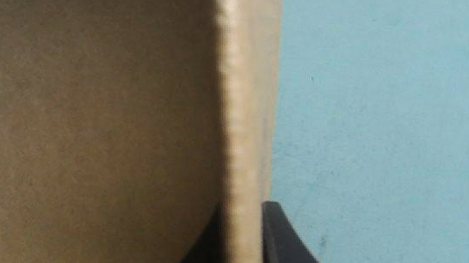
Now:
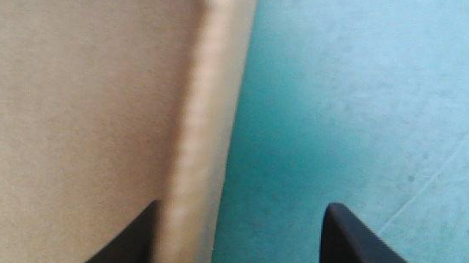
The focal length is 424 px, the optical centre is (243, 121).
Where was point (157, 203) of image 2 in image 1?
on the gripper
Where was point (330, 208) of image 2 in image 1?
on the gripper
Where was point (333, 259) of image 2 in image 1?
on the gripper
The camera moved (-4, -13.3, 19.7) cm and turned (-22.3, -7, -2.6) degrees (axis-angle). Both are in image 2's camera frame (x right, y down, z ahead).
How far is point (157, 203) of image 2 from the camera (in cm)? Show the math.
Same point in image 1: it moves with the camera, so can't triangulate
Estimated depth ≈ 11.5 cm
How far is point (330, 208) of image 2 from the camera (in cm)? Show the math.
Same point in image 1: it moves with the camera, so can't triangulate
Estimated depth ≈ 11.4 cm
